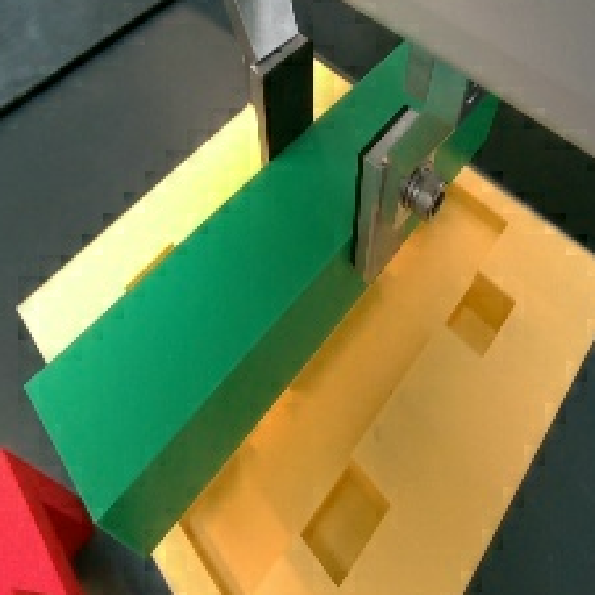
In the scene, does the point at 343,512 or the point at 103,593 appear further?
the point at 103,593

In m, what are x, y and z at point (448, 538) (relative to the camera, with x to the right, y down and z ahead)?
(0.061, 0.072, 0.162)

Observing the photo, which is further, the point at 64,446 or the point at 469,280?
the point at 469,280

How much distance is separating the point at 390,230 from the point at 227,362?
0.179 feet

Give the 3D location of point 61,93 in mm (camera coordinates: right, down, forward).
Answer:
(-226, -147, 395)

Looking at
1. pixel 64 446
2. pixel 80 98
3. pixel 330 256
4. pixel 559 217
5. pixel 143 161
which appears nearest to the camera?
pixel 64 446

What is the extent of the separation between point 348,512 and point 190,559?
0.234 ft

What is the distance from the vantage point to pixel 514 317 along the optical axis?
0.201 m

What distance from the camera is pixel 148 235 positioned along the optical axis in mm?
240

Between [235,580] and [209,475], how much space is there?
7.2 cm

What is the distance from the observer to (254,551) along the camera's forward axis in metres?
0.176

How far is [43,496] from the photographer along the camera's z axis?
189 millimetres

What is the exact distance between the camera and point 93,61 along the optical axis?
414 millimetres

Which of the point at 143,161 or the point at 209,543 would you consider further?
the point at 143,161

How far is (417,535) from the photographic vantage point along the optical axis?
16.3 centimetres

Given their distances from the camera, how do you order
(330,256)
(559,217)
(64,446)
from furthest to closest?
(559,217) > (330,256) > (64,446)

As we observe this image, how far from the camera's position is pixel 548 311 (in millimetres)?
201

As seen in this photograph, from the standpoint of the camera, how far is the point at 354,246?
0.428ft

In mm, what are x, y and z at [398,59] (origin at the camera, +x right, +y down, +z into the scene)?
(42, -73, 167)

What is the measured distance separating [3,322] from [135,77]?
21.0 centimetres

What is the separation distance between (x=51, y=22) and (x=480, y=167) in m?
0.408

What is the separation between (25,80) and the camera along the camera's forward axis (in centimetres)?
38.9

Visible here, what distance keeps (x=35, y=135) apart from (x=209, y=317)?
0.352m
